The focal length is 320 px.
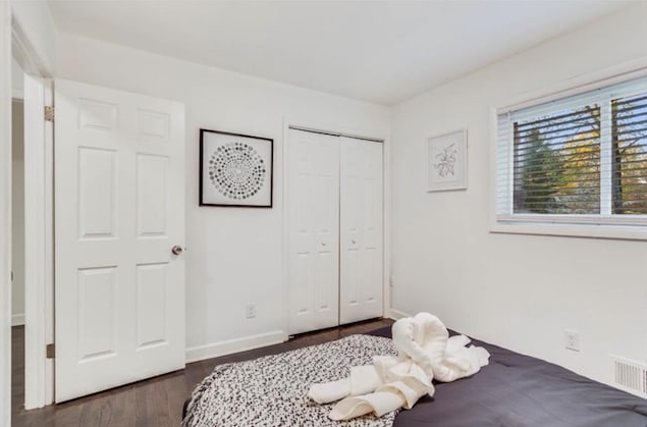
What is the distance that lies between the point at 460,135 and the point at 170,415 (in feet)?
9.55

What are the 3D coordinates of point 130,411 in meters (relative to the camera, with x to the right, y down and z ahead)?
(-1.13, 1.16, 1.87)

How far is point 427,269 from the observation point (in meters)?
3.07

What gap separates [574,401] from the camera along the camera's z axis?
116 cm

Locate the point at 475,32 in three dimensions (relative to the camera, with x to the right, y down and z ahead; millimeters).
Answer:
(982, -1174, 2074)

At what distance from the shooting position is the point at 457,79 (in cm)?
278

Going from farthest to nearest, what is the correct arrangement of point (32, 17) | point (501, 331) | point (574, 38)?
point (501, 331) > point (574, 38) > point (32, 17)

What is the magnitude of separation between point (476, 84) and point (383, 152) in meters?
1.14

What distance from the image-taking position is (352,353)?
5.20ft

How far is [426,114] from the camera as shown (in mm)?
3093

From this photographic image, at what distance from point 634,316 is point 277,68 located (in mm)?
2854

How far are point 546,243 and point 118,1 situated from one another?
303cm

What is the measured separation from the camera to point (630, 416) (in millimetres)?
1078

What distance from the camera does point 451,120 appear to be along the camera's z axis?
2.84 metres

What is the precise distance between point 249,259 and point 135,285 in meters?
0.87

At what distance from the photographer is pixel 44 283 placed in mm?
1920

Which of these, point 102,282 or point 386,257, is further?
point 386,257

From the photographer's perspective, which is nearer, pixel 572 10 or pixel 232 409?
pixel 232 409

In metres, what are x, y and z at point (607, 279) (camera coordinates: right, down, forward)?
(1.66, 0.39, 1.88)

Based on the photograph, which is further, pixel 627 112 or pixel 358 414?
pixel 627 112

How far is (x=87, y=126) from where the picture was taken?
6.70 ft

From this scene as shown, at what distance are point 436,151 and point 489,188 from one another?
0.65m

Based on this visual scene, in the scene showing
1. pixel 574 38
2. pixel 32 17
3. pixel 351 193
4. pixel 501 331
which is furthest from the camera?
pixel 351 193
